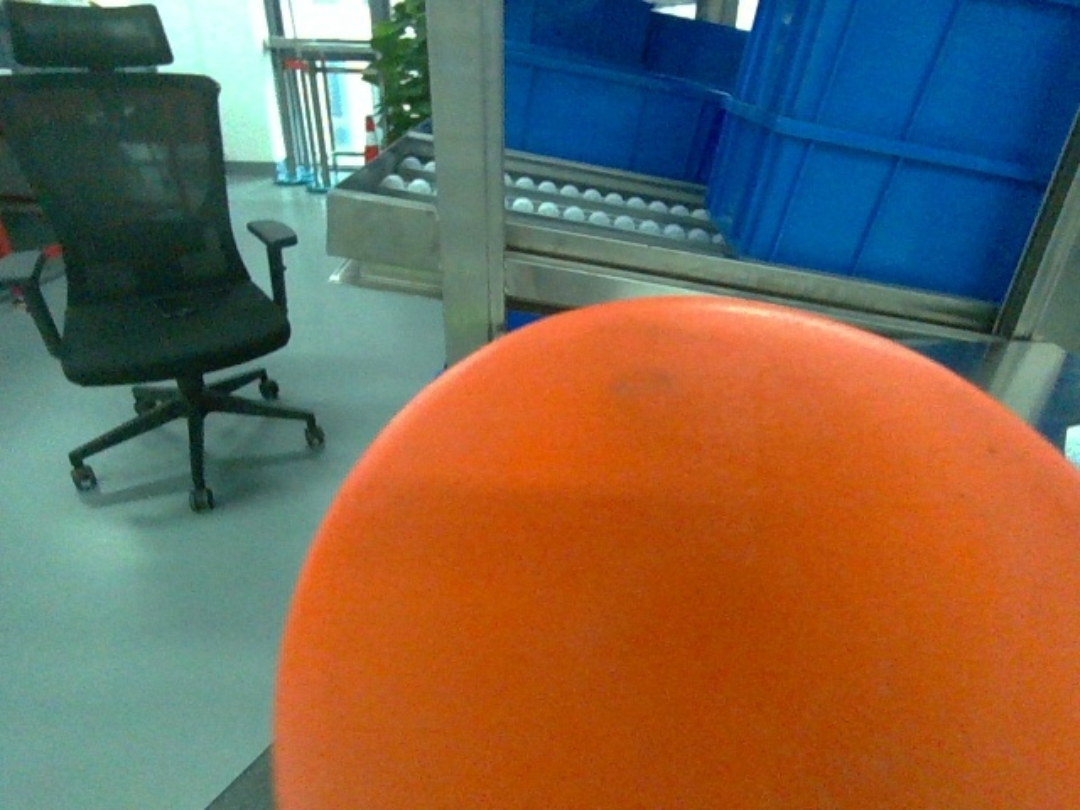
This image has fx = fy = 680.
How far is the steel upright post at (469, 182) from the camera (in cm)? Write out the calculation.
Physical size: about 6.5 cm
Opposite edges: (435, 183), (503, 182)
Size in the image = sqrt((503 - 435)^2 + (183 - 182)^2) = 68 px
Depth = focal length * physical size / size in the image = 680 * 6.5 / 68 = 65.0 cm
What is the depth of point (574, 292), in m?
0.74
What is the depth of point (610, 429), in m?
0.07
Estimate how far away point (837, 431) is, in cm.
7.4
